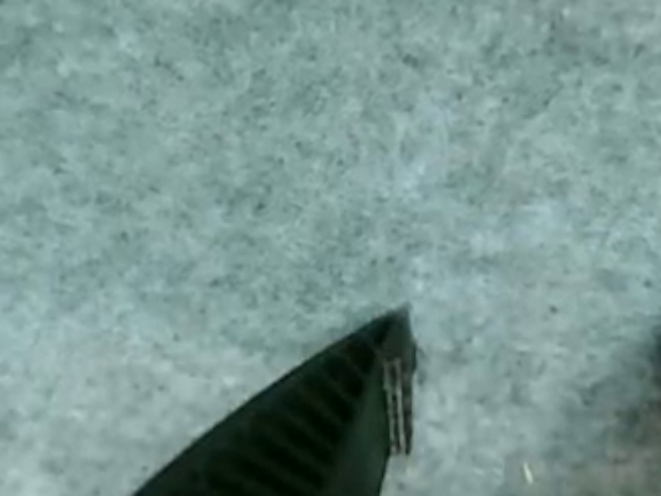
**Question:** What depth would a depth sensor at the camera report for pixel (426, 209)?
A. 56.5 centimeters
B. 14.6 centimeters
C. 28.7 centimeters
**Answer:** B

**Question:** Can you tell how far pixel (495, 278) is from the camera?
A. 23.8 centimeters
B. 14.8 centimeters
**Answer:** B

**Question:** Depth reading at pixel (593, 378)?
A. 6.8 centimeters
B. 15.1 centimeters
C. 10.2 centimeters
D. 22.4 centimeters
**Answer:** B

